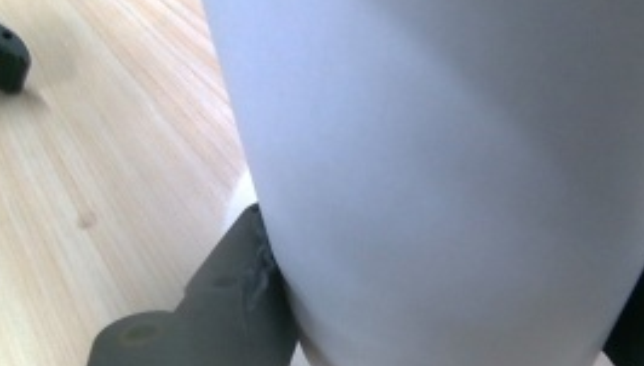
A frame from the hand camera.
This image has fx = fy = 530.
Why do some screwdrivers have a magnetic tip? A magnetic tip holds steel screws in place so they don't fall off while you line them up.
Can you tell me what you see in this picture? A large, smooth, pale object like a cup fills much of the view, with a dark gripper finger against its side and a light wood-grain surface behind.
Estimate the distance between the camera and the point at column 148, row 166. 19.1 centimeters
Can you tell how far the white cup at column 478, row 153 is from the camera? 4.6 centimeters
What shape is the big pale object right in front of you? Rounded and tapering, like a cup
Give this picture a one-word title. Close-up
